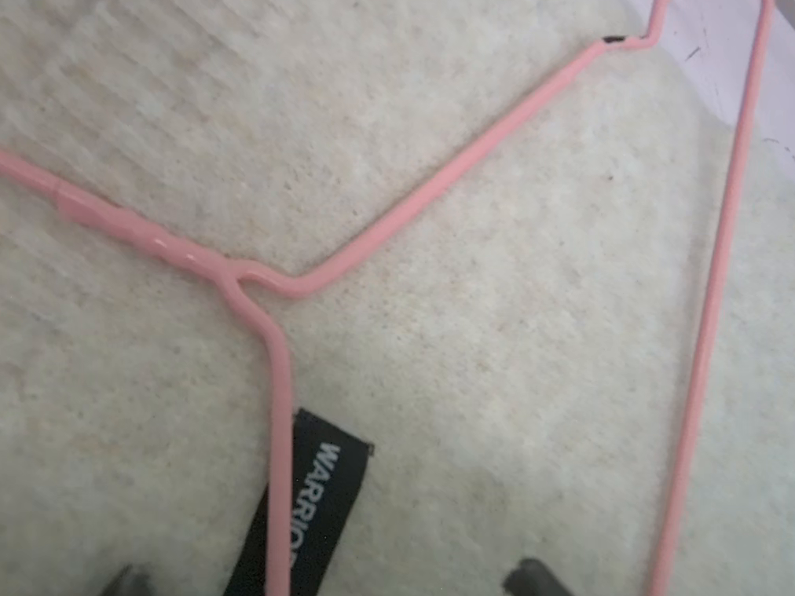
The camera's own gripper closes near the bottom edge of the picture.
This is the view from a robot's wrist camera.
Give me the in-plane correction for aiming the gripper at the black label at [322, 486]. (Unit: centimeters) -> left by 0.2cm / up by 0.8cm
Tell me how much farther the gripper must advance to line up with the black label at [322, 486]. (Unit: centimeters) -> 1.7cm
